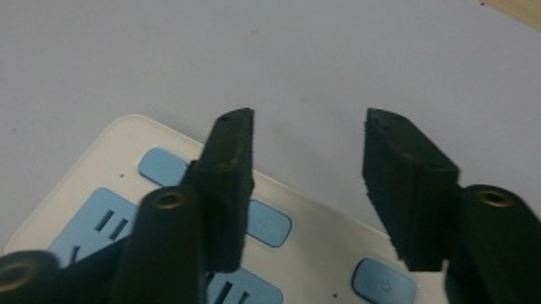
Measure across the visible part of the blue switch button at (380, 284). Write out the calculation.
Physical size ≈ 1.8 cm
Edge pixels: (356, 271), (411, 301)
Size in pixels = √((411 − 356)² + (301 − 271)²) = 63 px
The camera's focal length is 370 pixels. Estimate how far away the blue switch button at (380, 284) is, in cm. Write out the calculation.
Depth = focal length × physical size / size in pixels = 370 × 1.8 / 63 = 10.6 cm
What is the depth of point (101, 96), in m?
0.190
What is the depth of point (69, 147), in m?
0.174
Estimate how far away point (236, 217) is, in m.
0.075
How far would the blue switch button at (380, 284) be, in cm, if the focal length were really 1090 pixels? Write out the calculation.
Depth = focal length × physical size / size in pixels = 1090 × 1.8 / 63 = 31.1 cm
